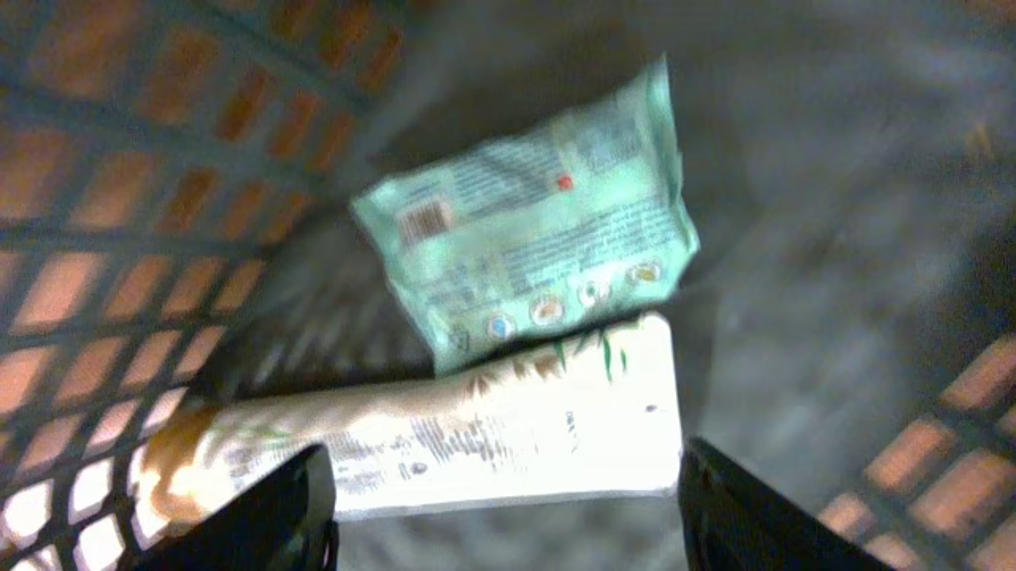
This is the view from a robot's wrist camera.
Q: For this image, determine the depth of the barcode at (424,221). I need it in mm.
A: 197 mm
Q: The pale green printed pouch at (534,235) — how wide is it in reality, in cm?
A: 7.3 cm
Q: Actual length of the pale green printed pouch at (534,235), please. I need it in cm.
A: 11.9 cm
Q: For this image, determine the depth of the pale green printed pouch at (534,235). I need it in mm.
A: 184 mm
